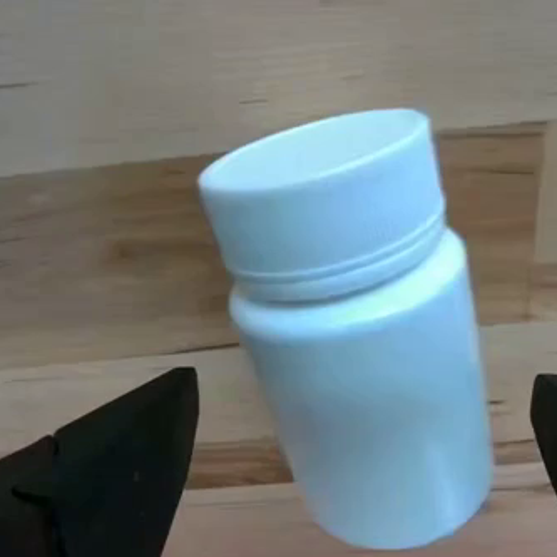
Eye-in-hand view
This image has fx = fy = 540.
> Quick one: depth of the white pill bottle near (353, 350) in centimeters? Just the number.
7.8
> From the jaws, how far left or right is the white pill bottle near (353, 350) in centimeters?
left 0.6
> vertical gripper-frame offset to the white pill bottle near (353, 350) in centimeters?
up 2.3
